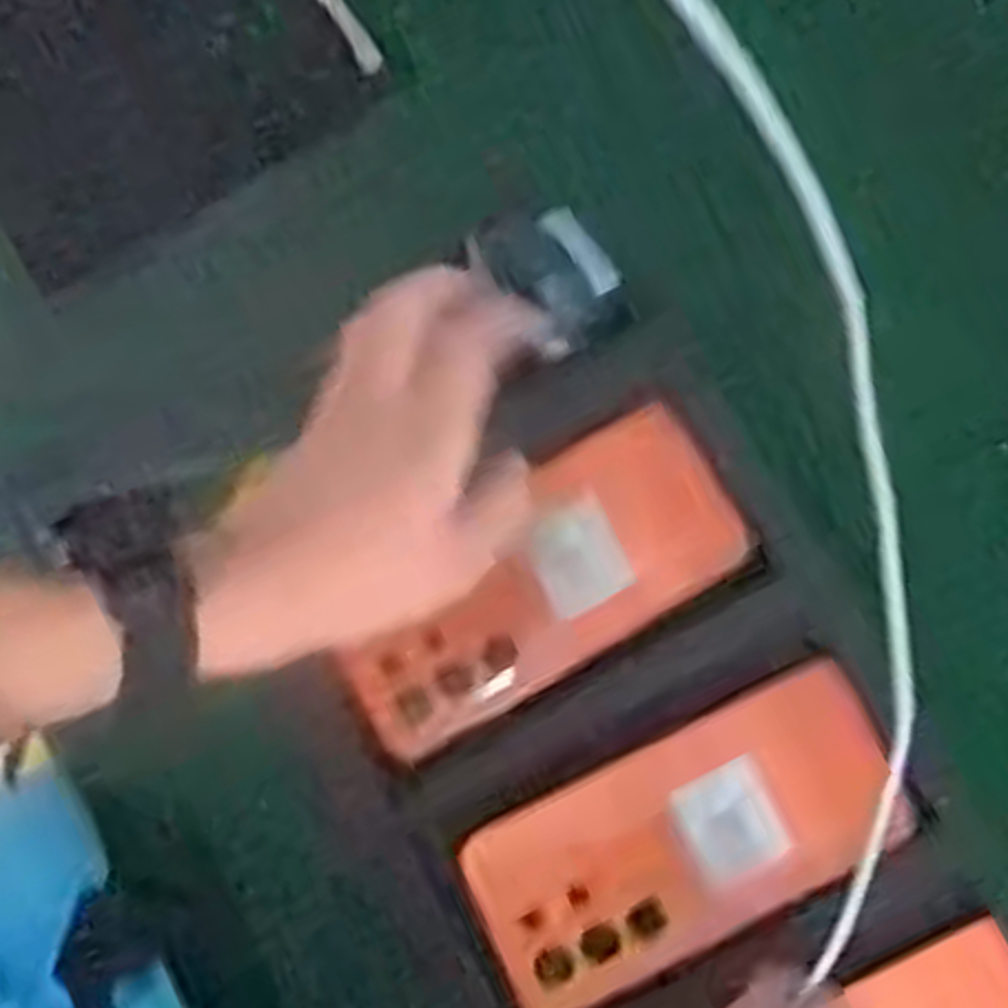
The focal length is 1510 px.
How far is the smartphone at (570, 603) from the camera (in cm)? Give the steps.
Edge pixels: (351, 696), (718, 472)
Physical size across the view ≈ 17.6 cm
Size in pixels = √((718 - 351)² + (696 - 472)²) = 430 px
Distance = focal length × physical size / size in pixels = 1510 × 17.6 / 430 = 61.8 cm
